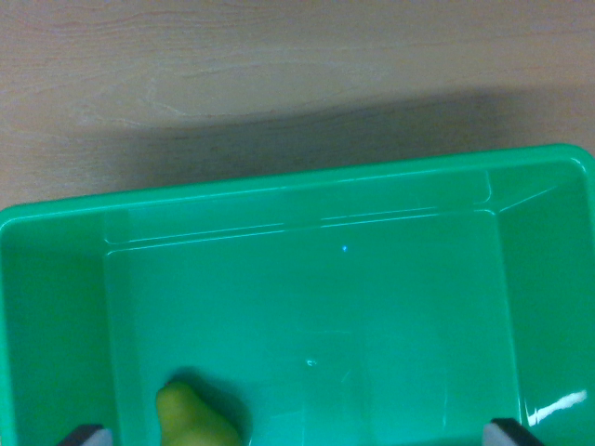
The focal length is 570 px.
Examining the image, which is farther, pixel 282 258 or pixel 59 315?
pixel 282 258

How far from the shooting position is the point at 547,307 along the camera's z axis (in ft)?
1.42

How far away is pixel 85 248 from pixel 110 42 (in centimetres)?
18.6

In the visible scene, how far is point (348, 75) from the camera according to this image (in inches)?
19.70

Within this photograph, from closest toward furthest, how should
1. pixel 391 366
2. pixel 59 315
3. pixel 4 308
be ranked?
pixel 4 308, pixel 59 315, pixel 391 366

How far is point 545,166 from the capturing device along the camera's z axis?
1.236ft

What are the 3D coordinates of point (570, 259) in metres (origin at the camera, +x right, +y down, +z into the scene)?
(0.186, 0.021, 0.397)

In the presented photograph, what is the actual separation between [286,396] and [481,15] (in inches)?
14.63

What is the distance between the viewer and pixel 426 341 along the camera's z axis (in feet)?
1.61

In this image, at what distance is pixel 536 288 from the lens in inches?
17.47

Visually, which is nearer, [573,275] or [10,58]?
[573,275]

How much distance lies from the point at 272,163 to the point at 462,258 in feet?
0.60

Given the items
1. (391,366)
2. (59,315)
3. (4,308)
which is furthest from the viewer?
(391,366)

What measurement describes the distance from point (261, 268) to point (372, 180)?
6.42 inches

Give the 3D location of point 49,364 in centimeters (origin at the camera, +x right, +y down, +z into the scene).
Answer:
(-18.2, 9.8, 41.4)

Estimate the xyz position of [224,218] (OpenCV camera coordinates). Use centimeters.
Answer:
(-6.0, -0.8, 44.2)

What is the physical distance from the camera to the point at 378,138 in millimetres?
499

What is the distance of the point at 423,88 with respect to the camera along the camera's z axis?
1.635 ft

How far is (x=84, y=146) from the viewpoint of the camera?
19.88 inches

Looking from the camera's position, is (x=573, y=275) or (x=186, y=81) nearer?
(x=573, y=275)

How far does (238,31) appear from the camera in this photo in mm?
504

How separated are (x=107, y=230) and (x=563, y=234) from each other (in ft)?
1.10

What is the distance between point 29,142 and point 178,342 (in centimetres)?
22.0
